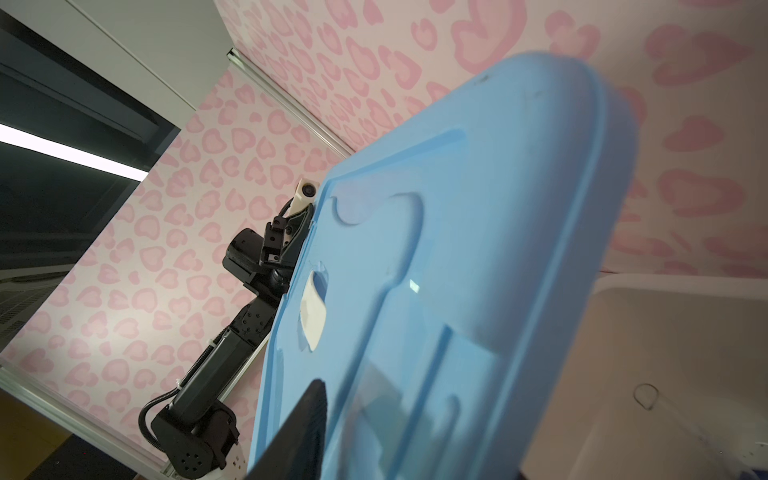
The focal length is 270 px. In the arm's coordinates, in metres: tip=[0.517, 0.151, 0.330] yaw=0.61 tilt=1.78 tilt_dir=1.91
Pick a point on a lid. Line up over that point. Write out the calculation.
Lid: pixel (380, 324)
Going straight down, the gripper lands at: (378, 394)
Error right in the picture: about 0.016 m
Error up in the picture: about 0.012 m
Picture right, in the arm's axes = (cos(yaw), sin(yaw)) = (cos(0.61), sin(0.61)) = (0.820, 0.573)
Picture up, in the arm's axes = (-sin(yaw), cos(yaw)) = (-0.573, 0.820)
Move = error right * picture right + error up * picture up = 0.016 * (0.820, 0.573) + 0.012 * (-0.573, 0.820) = (0.006, 0.019) m
Goal = tip + move = (0.517, 0.151) + (0.006, 0.019) = (0.523, 0.170) m
Length of the move = sqrt(0.006^2 + 0.019^2) = 0.01992 m
Lined up before the move (within 0.02 m)? 0.01992 < 0.02, so yes
